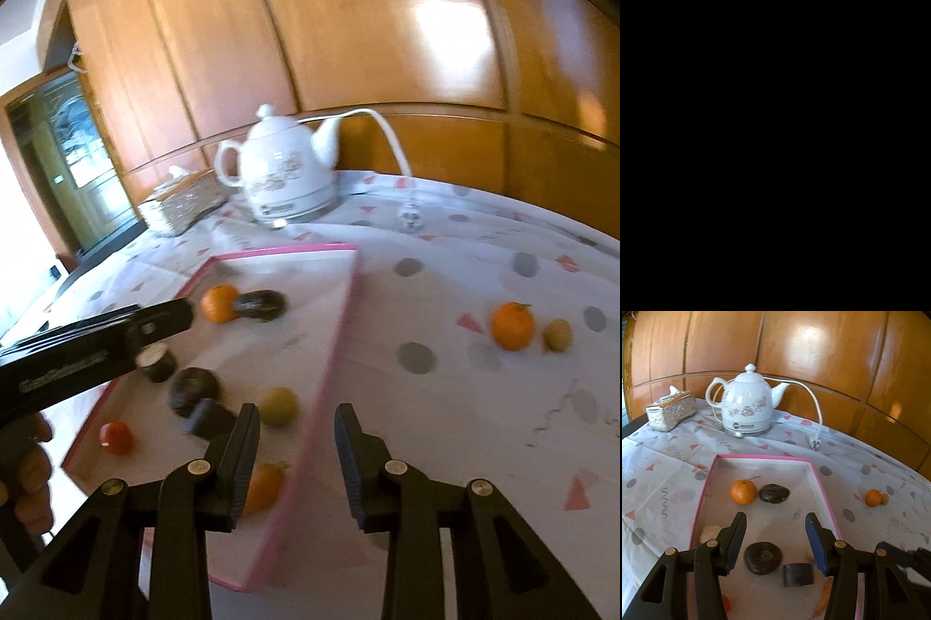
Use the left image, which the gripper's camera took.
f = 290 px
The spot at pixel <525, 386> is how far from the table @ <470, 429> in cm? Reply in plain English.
My estimate is 6.1 centimetres.
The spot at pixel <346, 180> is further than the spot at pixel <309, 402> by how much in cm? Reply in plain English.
28.6 centimetres, approximately.
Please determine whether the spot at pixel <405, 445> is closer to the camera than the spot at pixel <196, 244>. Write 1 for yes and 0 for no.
1
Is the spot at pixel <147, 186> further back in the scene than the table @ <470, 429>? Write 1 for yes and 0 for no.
1
